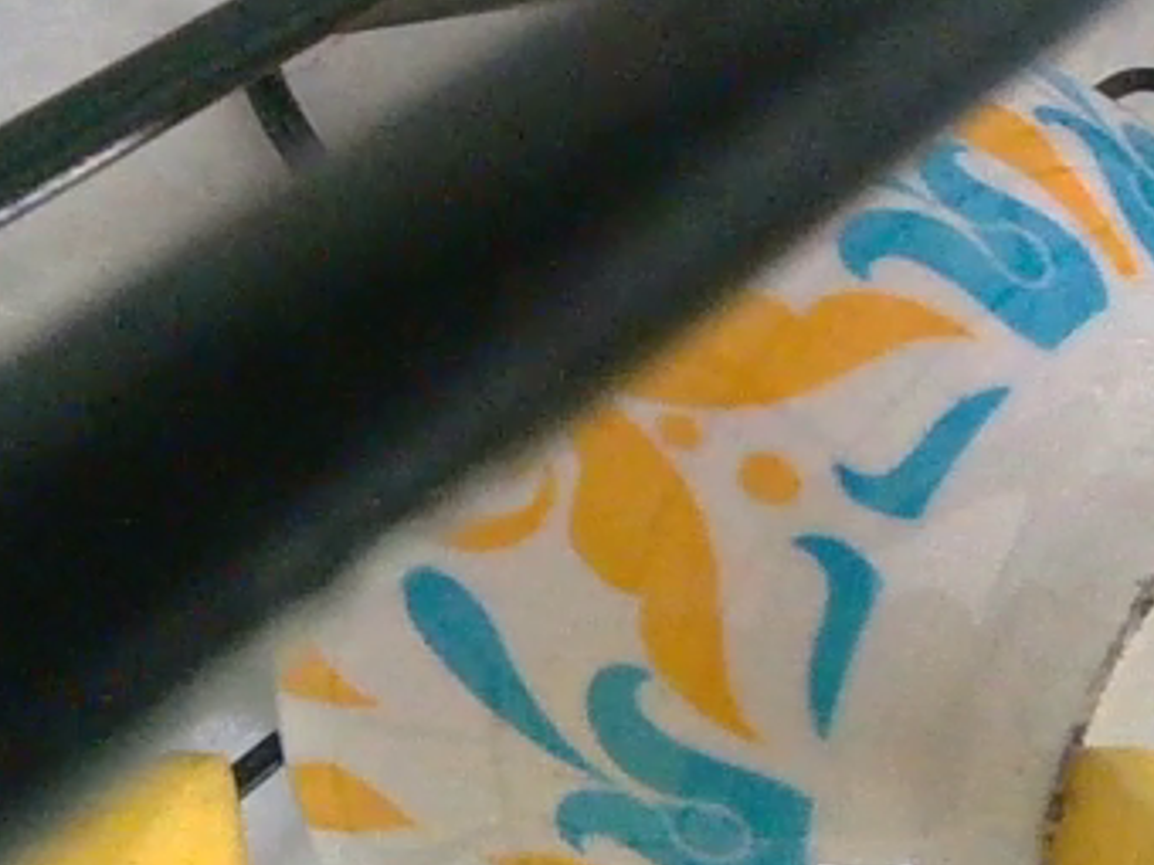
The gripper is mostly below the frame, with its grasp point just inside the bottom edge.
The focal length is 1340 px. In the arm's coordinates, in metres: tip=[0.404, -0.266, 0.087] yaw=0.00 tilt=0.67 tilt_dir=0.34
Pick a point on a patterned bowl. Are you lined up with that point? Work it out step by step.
Patterned bowl: at (680, 741)
Spot straight below the gripper: (647, 824)
Gap right in the image ≈ -0.002 m
Gap up in the image ≈ 0.011 m
Image right, in the arm's axes = (cos(yaw), sin(yaw)) = (cos(0.00), sin(0.00)) = (1.000, 0.000)
Image up, in the arm's axes = (-sin(yaw), cos(yaw)) = (0.000, 1.000)
Move = gap right * image right + gap up * image up = -0.002 * (1.000, 0.000) + 0.011 * (0.000, 1.000) = (-0.002, 0.011) m
New position = tip + move = (0.404, -0.266) + (-0.002, 0.011) = (0.402, -0.255) m
Distance to move = sqrt((-0.002)^2 + 0.011^2) = 0.011 m
Lined up (within 0.02 m)? 0.011 < 0.02, so yes
